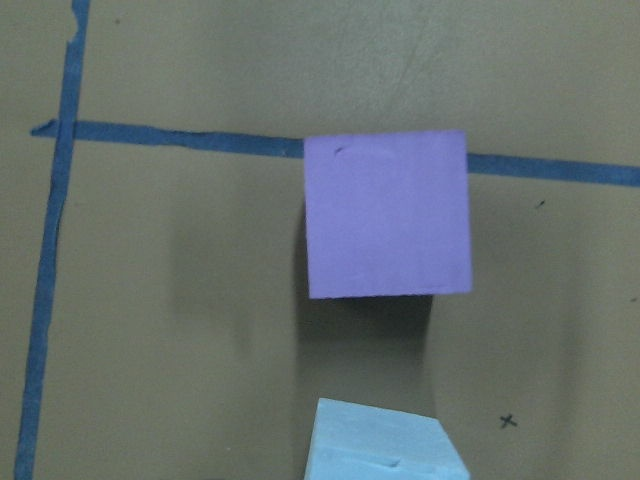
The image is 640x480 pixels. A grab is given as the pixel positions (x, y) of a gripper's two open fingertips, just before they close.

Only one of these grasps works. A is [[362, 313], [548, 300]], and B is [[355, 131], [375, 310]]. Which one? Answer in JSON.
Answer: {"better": "B", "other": "slips"}

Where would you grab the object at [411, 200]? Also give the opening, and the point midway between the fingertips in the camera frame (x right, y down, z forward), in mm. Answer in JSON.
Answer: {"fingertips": [[285, 225], [473, 215]], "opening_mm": 81, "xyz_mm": [25, -8, 199]}

